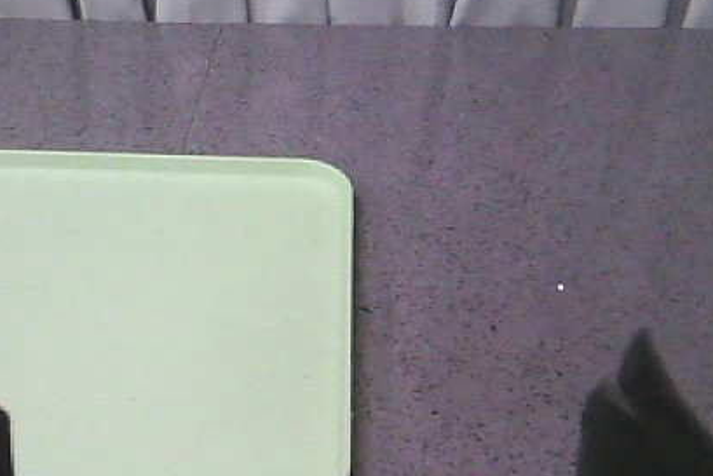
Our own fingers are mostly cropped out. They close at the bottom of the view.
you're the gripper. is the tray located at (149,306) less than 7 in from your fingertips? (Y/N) N
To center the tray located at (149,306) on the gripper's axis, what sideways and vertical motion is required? left by 2.7 in; down by 4.8 in
